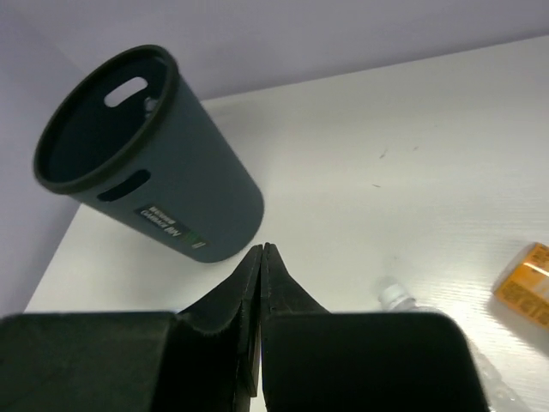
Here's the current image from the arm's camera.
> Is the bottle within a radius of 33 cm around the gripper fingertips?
Yes.
